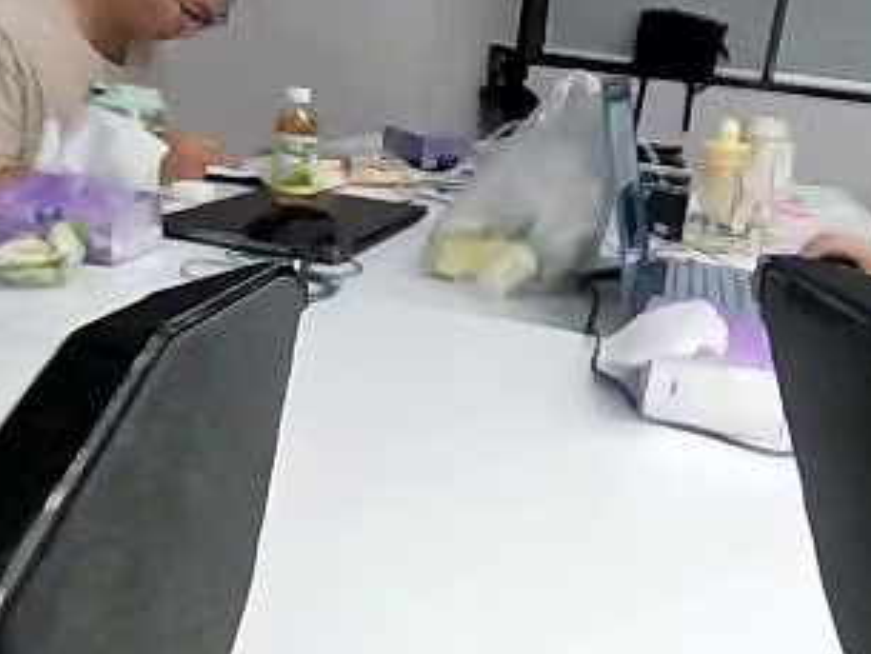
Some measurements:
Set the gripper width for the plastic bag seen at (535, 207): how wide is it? ~15.0 cm
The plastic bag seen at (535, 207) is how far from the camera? ~89.9 cm
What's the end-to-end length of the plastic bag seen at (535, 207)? ~21.6 cm
